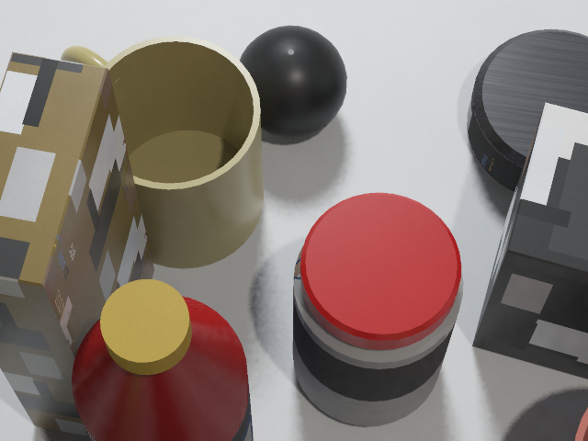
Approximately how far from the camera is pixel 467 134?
0.709 meters

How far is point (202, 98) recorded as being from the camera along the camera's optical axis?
2.207ft

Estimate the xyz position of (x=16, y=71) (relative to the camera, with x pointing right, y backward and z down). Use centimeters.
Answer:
(-10.2, -50.1, -5.5)

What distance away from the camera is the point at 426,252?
1.814ft

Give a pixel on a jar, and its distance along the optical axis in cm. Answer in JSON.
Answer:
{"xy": [374, 307], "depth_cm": 54.3}

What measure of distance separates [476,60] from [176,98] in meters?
0.166

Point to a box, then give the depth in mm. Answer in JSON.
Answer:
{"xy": [61, 225], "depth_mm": 475}

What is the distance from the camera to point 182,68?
649 millimetres

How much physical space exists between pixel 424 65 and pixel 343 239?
0.655ft

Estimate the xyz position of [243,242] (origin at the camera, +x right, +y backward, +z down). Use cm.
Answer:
(-2.5, -68.1, 1.1)

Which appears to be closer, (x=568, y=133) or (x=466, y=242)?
(x=568, y=133)

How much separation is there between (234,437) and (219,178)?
0.128m

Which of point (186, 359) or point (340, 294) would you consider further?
point (340, 294)

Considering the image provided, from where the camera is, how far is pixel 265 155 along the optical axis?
2.307 ft

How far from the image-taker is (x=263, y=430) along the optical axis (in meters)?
0.642

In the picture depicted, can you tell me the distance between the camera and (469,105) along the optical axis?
2.285 ft

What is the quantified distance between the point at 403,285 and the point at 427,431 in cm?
12.2

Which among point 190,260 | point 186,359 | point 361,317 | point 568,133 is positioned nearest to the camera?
point 186,359

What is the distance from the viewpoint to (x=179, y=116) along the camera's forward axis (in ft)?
2.267
